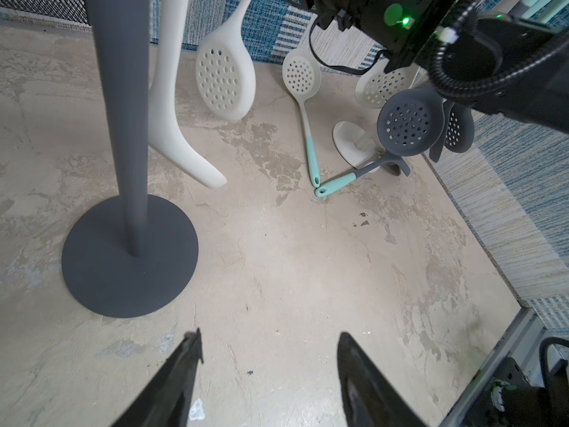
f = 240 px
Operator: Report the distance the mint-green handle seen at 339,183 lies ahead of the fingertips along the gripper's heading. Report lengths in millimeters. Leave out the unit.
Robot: 372
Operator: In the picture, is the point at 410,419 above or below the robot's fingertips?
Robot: Below.
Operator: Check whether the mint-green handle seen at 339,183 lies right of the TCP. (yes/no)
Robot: Yes.
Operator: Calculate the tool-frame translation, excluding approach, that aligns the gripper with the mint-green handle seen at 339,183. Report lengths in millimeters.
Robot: right 135 and down 82
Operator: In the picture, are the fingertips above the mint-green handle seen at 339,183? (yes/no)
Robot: No.
